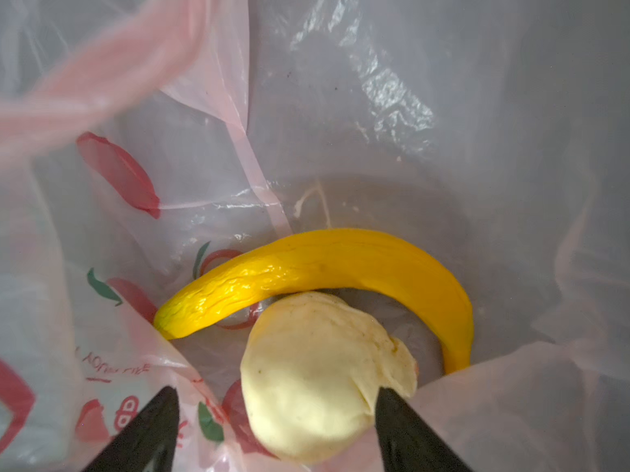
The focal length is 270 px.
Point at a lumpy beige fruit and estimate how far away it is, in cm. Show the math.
Location: (321, 358)
Edge pixels: (250, 423), (377, 322)
Apparent size = √((377 − 250)² + (423 − 322)²) = 162 px
Actual size ≈ 7.4 cm
Distance = focal length × actual size ÷ apparent size = 270 × 7.4 ÷ 162 = 12.3 cm
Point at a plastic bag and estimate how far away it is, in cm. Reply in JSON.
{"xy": [479, 129], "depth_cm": 14.5}
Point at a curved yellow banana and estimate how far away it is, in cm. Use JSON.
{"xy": [343, 258], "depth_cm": 13.5}
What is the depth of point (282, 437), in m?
0.120
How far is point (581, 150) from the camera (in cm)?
14.0
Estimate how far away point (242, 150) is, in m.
0.161
